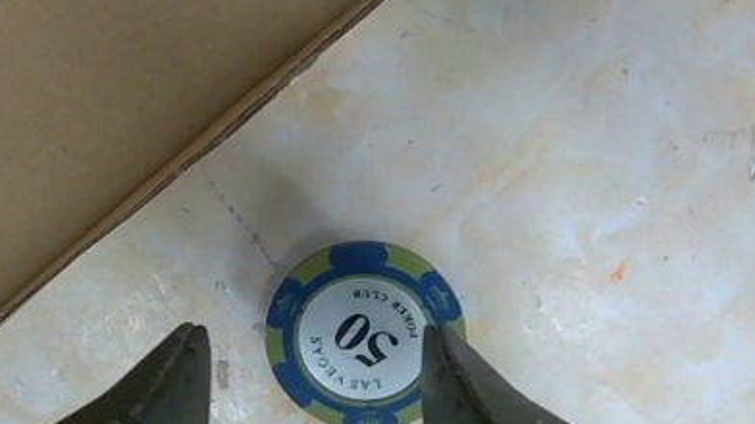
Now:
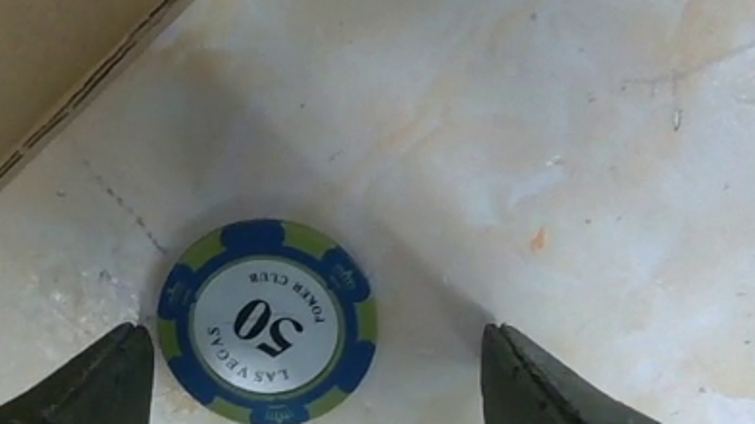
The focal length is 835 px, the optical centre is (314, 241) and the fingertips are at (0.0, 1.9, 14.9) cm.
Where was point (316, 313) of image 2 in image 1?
[411, 329]
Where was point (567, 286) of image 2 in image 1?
[642, 316]
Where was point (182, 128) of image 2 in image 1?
[299, 156]
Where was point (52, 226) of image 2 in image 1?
[176, 238]
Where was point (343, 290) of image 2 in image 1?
[437, 309]
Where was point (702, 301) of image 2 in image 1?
out of view
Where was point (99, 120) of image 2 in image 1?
[227, 145]
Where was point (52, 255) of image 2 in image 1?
[174, 264]
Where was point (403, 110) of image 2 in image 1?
[502, 150]
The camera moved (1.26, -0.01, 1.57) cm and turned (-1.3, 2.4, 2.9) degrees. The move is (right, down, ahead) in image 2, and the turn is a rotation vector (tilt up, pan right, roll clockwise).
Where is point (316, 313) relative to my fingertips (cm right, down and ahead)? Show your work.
Same point in image 1: (411, 329)
Lens distortion: small
Without the rotation = (411, 329) rotated by (1.3, -2.4, -2.9) degrees = (379, 305)
Parallax in x = 379 - 316 = 63 px
Pixels from centre = 379 - 314 = 65 px
Depth = (focal length * move right - pixels from centre * move ahead) / parallax = (835 * 1.26 - 65 * 1.57) / 63 = (1052.1 - 102.05) / 63 = 950.05 / 63 = 15.1 cm
Right of the camera = (x - centre x) * depth / focal length = (316 - 314) * 15.1 / 835 = 0.0 cm
Down from the camera = (y - centre y) * depth / focal length = (313 - 241) * 15.1 / 835 = 1.3 cm
Offset = (right, down, depth) - fingertips = (0.0, 1.3, 15.1) - (0.0, 1.9, 14.9) = (0.0, -0.6, 0.2) cm
Is that point where the fingertips would close? maybe
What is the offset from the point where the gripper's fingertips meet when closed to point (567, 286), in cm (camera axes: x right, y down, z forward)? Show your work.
Same point in image 1: (642, 316)
Lens distortion: small
Without the rotation = (642, 316) rotated by (1.3, -2.4, -2.9) degrees = (605, 280)
Parallax in x = 605 - 567 = 38 px
Pixels from centre = 605 - 314 = 291 px
Depth = (focal length * move right - pixels from centre * move ahead) / parallax = (835 * 1.26 - 291 * 1.57) / 38 = (1052.1 - 456.87) / 38 = 595.23 / 38 = 15.7 cm
Right of the camera = (x - centre x) * depth / focal length = (567 - 314) * 15.7 / 835 = 4.8 cm
Down from the camera = (y - centre y) * depth / focal length = (286 - 241) * 15.7 / 835 = 0.8 cm
Offset = (right, down, depth) - fingertips = (4.8, 0.8, 15.7) - (0.0, 1.9, 14.9) = (4.8, -1.1, 0.8) cm
Is that point where the fingertips would close? maybe
